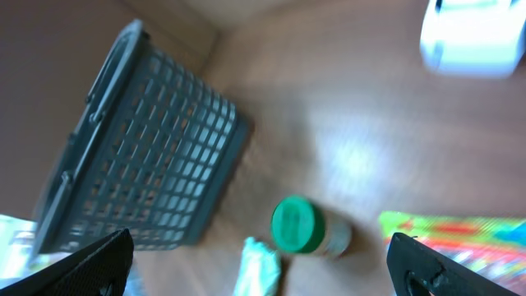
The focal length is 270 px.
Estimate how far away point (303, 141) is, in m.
0.457
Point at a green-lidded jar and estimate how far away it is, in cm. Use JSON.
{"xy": [311, 231], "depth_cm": 28.7}
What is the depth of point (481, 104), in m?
0.287
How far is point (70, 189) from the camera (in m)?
0.392
